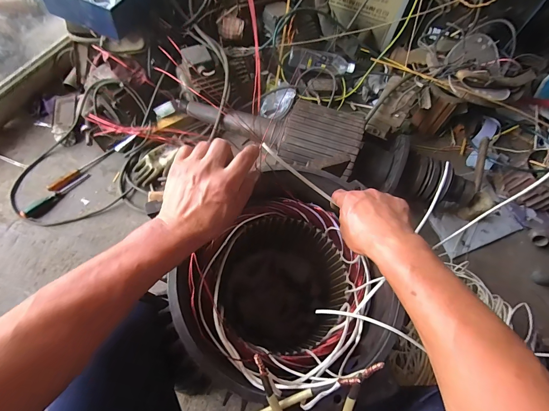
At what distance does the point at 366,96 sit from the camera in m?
1.19

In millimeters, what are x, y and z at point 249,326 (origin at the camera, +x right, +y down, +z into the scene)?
(-70, 336, 833)

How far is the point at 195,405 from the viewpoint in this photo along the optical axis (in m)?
0.73

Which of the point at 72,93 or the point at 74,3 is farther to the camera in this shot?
the point at 72,93

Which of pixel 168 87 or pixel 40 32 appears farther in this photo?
pixel 40 32

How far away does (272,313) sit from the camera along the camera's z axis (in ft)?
2.73

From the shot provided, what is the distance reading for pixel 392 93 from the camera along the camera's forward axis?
0.98 m

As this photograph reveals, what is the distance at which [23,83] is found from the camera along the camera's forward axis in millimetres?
1025

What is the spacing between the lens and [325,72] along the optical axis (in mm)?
1080

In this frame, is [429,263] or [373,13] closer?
[429,263]

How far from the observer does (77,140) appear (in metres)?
1.02

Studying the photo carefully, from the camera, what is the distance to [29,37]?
105.8cm

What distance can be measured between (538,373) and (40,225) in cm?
113.1

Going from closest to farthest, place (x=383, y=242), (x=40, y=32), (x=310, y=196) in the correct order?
1. (x=383, y=242)
2. (x=310, y=196)
3. (x=40, y=32)

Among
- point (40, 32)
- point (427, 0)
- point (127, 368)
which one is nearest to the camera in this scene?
point (127, 368)

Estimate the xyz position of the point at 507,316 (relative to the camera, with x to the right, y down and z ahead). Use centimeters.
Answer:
(51.2, 24.4, 66.0)

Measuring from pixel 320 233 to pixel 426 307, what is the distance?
13.49 inches

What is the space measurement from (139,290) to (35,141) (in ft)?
3.36

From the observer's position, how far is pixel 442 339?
26.0cm

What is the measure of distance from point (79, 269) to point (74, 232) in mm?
738

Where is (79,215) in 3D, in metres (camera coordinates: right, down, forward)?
(-0.595, 0.030, 0.913)

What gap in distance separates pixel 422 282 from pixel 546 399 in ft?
0.36

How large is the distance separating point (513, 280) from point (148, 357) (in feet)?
3.32
